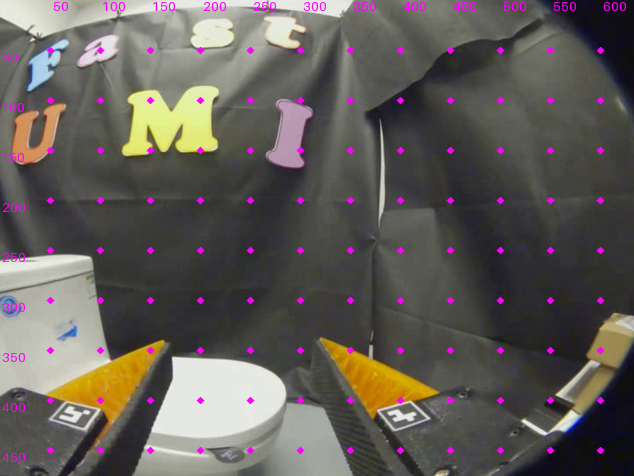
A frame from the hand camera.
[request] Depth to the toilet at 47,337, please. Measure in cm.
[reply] 32.4 cm.
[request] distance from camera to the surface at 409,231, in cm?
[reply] 85.5 cm.
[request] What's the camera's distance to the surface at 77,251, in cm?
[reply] 83.5 cm.
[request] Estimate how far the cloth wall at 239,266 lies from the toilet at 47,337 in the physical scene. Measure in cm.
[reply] 77.0 cm.
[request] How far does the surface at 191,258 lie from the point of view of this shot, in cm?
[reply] 99.1 cm.
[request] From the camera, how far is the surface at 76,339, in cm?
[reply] 42.4 cm.
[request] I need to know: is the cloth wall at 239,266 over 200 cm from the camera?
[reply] No.
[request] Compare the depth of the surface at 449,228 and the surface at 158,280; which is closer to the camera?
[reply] The surface at 449,228.
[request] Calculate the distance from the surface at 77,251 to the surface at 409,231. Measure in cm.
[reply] 125.8 cm.
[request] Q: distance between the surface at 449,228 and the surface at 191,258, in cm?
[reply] 89.3 cm.
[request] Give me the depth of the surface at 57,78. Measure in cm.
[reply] 63.7 cm.
